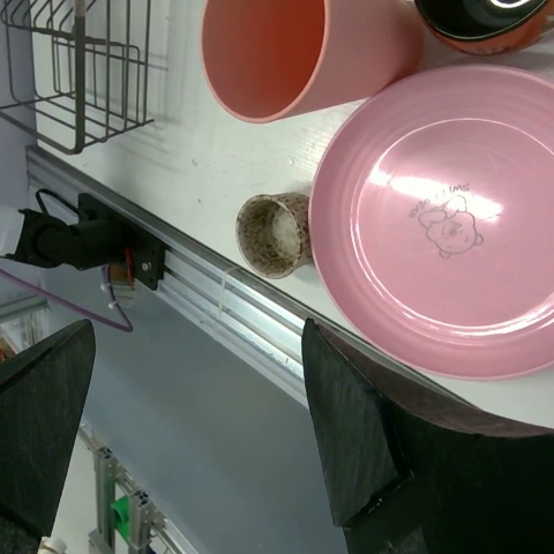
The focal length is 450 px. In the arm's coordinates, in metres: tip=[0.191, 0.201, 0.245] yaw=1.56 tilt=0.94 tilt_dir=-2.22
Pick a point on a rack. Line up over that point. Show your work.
Rack: at (76, 81)
Where the gripper would land: (471, 215)
Offset right in the image ≈ -0.311 m
Offset up in the image ≈ 0.087 m
Image right, in the arm's axes = (cos(yaw), sin(yaw)) = (cos(1.56), sin(1.56)) = (0.011, 1.000)
Image up, in the arm's axes = (-sin(yaw), cos(yaw)) = (-1.000, 0.011)
Move = offset right × image right + offset up × image up = -0.311 × (0.011, 1.000) + 0.087 × (-1.000, 0.011) = (-0.090, -0.310) m
Target = tip + move = (0.191, 0.201) + (-0.090, -0.310) = (0.101, -0.109) m
Length of the move = √((-0.090)² + (-0.310)²) = 0.323 m
Lined up to begin with (within 0.02 m)? 0.323 ≥ 0.02, so no
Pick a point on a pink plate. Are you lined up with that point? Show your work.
Pink plate: at (457, 219)
Where the gripper would land: (471, 215)
Offset right in the image ≈ -0.008 m
Offset up in the image ≈ -0.005 m
Image right, in the arm's axes = (cos(yaw), sin(yaw)) = (cos(1.56), sin(1.56)) = (0.011, 1.000)
Image up, in the arm's axes = (-sin(yaw), cos(yaw)) = (-1.000, 0.011)
Move = offset right × image right + offset up × image up = -0.008 × (0.011, 1.000) + (-0.005) × (-1.000, 0.011) = (0.005, -0.008) m
Target = tip + move = (0.191, 0.201) + (0.005, -0.008) = (0.196, 0.193) m
Length of the move = √(0.005² + (-0.008)²) = 0.009 m
Lined up (within 0.02 m)? 0.009 < 0.02, so yes
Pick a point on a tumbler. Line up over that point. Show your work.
Tumbler: at (296, 47)
Where the gripper would land: (471, 215)
Offset right in the image ≈ -0.103 m
Offset up in the image ≈ 0.101 m
Image right, in the arm's axes = (cos(yaw), sin(yaw)) = (cos(1.56), sin(1.56)) = (0.011, 1.000)
Image up, in the arm's axes = (-sin(yaw), cos(yaw)) = (-1.000, 0.011)
Move = offset right × image right + offset up × image up = -0.103 × (0.011, 1.000) + 0.101 × (-1.000, 0.011) = (-0.102, -0.102) m
Target = tip + move = (0.191, 0.201) + (-0.102, -0.102) = (0.089, 0.099) m
Length of the move = √((-0.102)² + (-0.102)²) = 0.144 m
Lined up to begin with (within 0.02 m)? 0.144 ≥ 0.02, so no
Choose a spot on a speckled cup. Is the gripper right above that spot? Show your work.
Speckled cup: at (275, 234)
Where the gripper would land: (471, 215)
Offset right in the image ≈ -0.161 m
Offset up in the image ≈ -0.047 m
Image right, in the arm's axes = (cos(yaw), sin(yaw)) = (cos(1.56), sin(1.56)) = (0.011, 1.000)
Image up, in the arm's axes = (-sin(yaw), cos(yaw)) = (-1.000, 0.011)
Move = offset right × image right + offset up × image up = -0.161 × (0.011, 1.000) + (-0.047) × (-1.000, 0.011) = (0.045, -0.162) m
Target = tip + move = (0.191, 0.201) + (0.045, -0.162) = (0.236, 0.039) m
Length of the move = √(0.045² + (-0.162)²) = 0.168 m
Lined up (within 0.02 m)? 0.168 ≥ 0.02, so no
